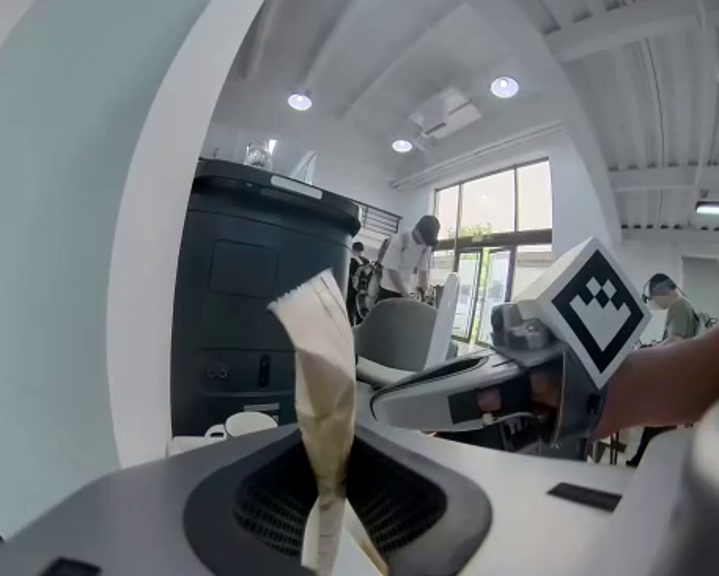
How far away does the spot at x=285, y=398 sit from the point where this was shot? 58.0 cm
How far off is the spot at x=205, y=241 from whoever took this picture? 45.8 cm
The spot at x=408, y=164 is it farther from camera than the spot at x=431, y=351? yes
